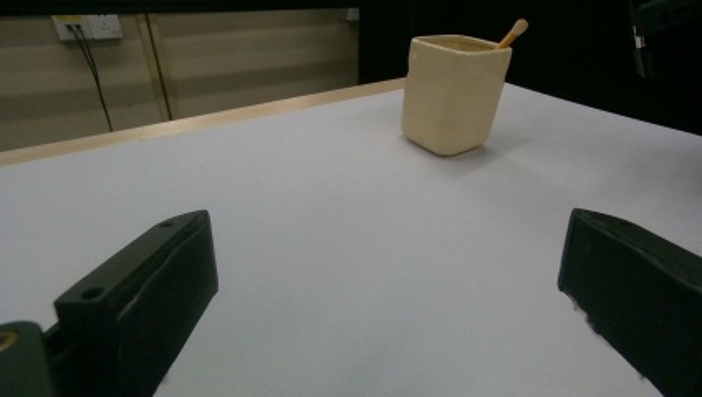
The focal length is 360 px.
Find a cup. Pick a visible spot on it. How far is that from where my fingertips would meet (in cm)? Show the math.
Where the fingertips would meet: at (382, 222), depth ≈ 11.4 cm
Cup: at (454, 83), depth ≈ 34.5 cm
Ahead = object depth - fingertip depth = 34.5 - 11.4 = 23.1 cm
Right of the fingertips ≈ 8.9 cm
Down from the fingertips ≈ -11.9 cm
Distance = √(ahead² + right² + down²) = √(23.1² + 8.9² + (-11.9)²) = 27.5 cm
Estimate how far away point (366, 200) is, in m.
0.315
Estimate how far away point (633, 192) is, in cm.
35.1
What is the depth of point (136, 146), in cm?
37.6
